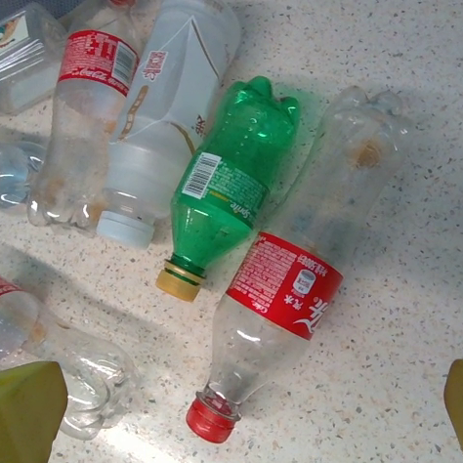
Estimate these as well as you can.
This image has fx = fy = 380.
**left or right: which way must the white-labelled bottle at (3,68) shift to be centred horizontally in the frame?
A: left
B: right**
B: right

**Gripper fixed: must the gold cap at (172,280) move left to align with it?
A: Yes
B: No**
B: No

